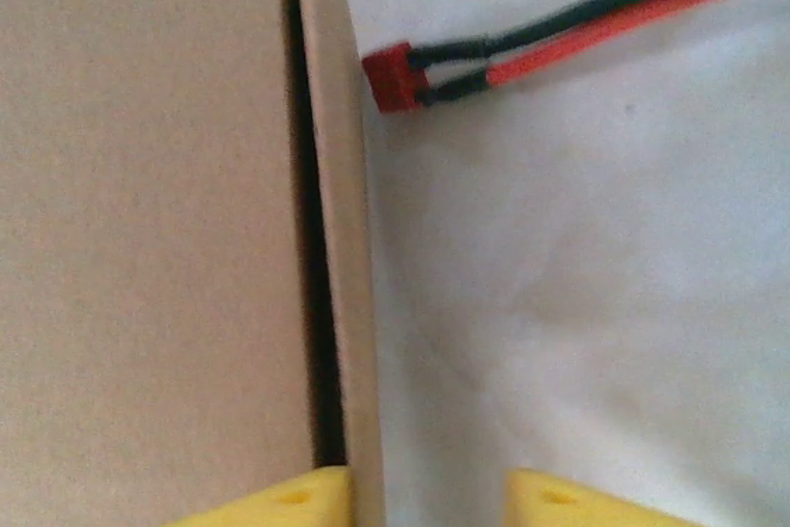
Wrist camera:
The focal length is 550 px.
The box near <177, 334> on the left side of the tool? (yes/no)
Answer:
yes
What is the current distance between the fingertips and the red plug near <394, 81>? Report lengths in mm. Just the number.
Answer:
83
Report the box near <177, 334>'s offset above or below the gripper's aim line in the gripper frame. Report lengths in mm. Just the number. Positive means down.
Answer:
-27
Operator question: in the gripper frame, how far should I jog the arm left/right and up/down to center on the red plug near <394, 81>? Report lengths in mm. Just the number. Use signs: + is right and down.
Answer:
(-7, -61)
